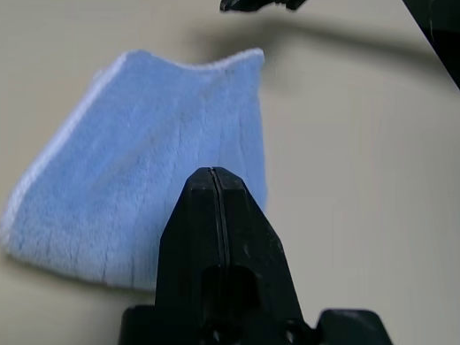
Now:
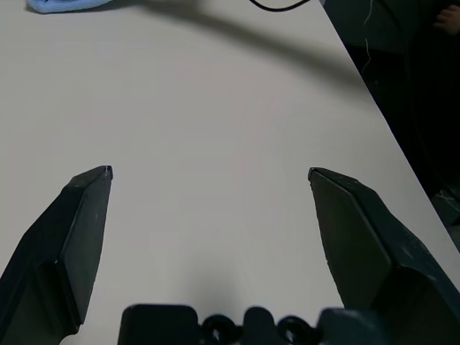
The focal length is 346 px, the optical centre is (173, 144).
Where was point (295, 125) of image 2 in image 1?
[364, 126]
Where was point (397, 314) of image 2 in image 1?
on the gripper
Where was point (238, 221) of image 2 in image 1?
[306, 240]
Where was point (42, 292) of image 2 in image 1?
on the gripper
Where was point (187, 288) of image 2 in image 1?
hidden
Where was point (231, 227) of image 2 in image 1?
[298, 247]
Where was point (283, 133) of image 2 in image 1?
[351, 136]
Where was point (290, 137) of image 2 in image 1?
[360, 141]
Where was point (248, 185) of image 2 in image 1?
[314, 198]
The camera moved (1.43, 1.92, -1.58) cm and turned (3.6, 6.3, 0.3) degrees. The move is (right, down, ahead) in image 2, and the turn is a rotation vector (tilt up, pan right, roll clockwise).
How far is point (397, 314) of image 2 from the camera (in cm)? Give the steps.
Match in image 1: it moves with the camera, so can't triangulate
Depth ≈ 7.2 cm
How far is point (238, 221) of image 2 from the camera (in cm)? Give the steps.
Match in image 1: (306, 240)
Lens distortion: small
With the camera's turn undone = (306, 240) rotated by (-3.6, -6.3, -0.3) degrees = (267, 259)
Disparity in y = 259 - 221 = 38 px
Pixels from centre = 259 - 144 = 115 px
Depth = (focal length * move down - pixels from centre * move ahead) / disparity = (346 * 1.92 - 115 * (-1.58)) / 38 = (664.32 - (-181.7)) / 38 = 846.02 / 38 = 22.3 cm
